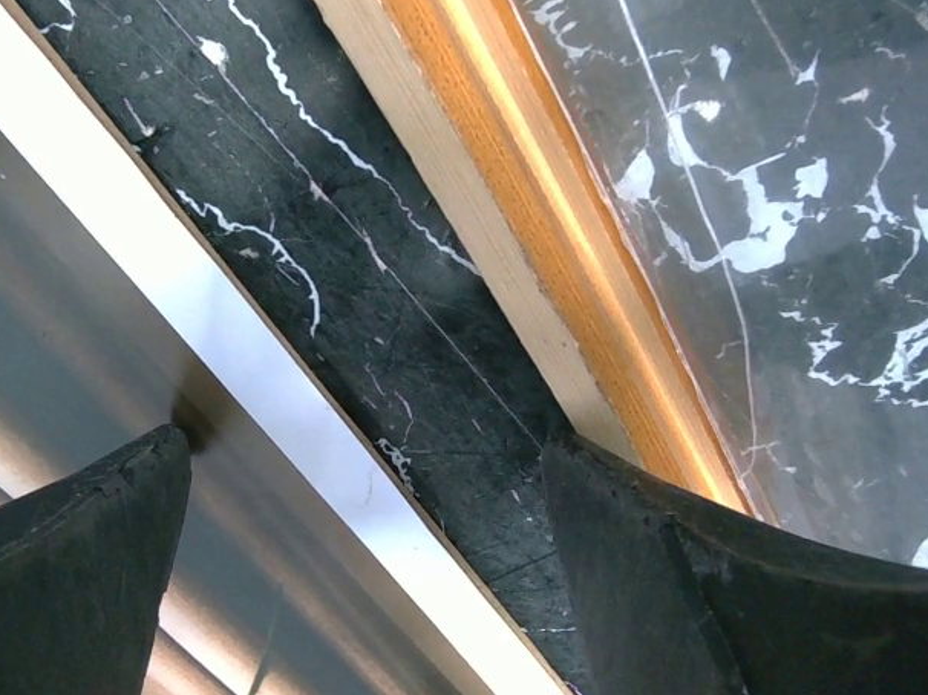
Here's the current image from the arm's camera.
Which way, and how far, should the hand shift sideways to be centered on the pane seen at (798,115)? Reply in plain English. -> The arm's lateral step to align the jaws with the pane seen at (798,115) is 3.2 inches right.
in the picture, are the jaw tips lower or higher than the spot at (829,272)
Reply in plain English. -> In the picture, the jaw tips appear lower than the spot at (829,272).
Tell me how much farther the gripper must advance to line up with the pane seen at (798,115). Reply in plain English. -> The fingertips would draw level with the pane seen at (798,115) after a forward move of 1.2 inches.
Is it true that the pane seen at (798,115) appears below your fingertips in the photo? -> No.
